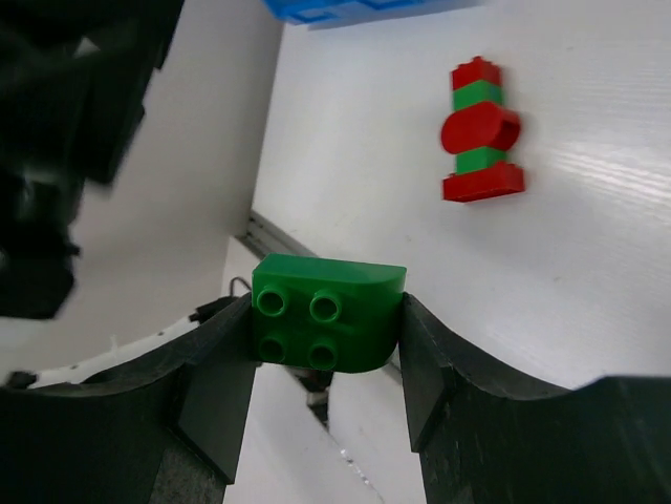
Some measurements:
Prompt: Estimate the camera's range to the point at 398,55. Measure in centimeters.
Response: roughly 46.5 centimeters

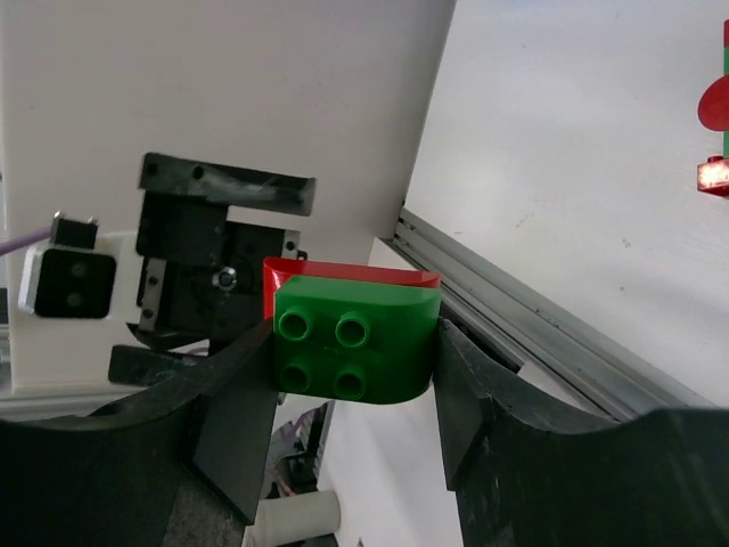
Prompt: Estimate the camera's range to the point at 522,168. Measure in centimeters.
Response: roughly 50.6 centimeters

